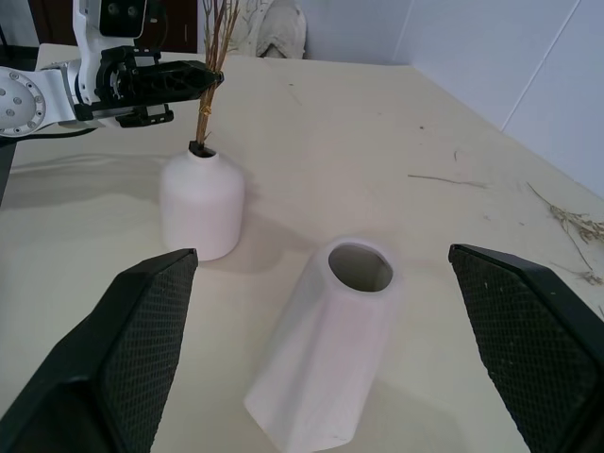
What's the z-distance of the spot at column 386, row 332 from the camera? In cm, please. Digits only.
18
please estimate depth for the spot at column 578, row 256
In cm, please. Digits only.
45
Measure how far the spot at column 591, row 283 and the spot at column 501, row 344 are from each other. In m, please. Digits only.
0.44
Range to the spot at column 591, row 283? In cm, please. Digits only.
41
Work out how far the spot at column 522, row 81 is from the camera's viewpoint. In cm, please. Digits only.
69
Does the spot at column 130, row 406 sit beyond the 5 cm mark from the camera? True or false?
true
